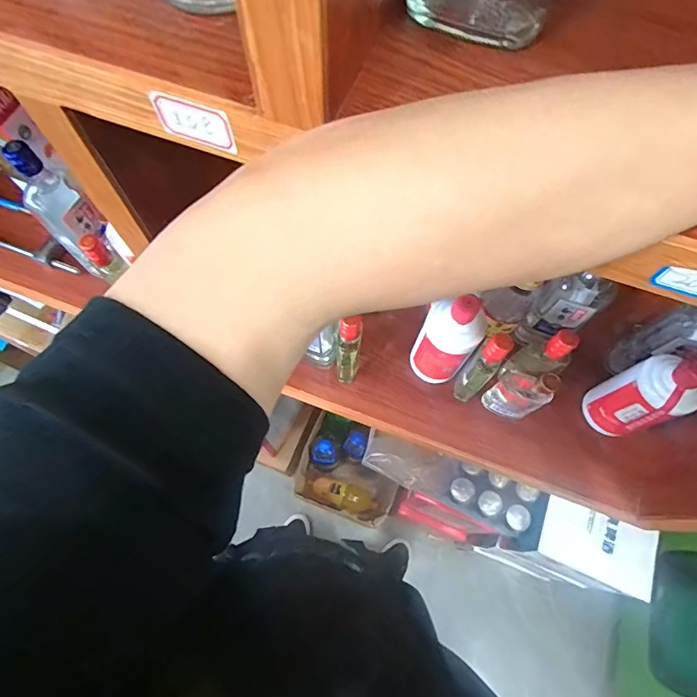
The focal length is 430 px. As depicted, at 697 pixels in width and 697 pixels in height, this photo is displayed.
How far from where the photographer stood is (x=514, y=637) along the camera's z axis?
4.859ft

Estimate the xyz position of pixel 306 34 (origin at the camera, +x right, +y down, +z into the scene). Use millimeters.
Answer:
(-15, -115, 157)

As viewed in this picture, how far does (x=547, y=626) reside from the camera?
144.9cm

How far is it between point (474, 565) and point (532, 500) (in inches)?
27.74

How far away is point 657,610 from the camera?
4.120 feet

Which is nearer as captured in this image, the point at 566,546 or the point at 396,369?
the point at 396,369

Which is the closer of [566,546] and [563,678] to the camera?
[566,546]

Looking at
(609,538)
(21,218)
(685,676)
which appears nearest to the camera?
(21,218)

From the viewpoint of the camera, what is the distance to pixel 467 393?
65.6 cm

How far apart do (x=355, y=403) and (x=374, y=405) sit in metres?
0.030

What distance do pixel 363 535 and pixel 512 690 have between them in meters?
0.713

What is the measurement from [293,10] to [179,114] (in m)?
0.092

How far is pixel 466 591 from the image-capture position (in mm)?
1529

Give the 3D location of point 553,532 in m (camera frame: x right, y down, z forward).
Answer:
(0.449, 0.401, 0.934)

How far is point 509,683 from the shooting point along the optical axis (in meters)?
1.455

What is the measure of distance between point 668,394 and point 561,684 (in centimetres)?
141.1

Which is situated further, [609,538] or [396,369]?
[609,538]

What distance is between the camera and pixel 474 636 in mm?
1518

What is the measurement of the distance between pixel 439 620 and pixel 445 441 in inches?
48.56

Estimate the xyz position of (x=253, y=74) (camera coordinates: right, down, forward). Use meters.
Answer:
(-0.040, -0.117, 0.182)

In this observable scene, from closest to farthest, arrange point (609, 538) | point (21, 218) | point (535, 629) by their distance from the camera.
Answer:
1. point (21, 218)
2. point (609, 538)
3. point (535, 629)

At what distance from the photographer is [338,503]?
1508 millimetres

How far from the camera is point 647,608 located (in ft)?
4.275
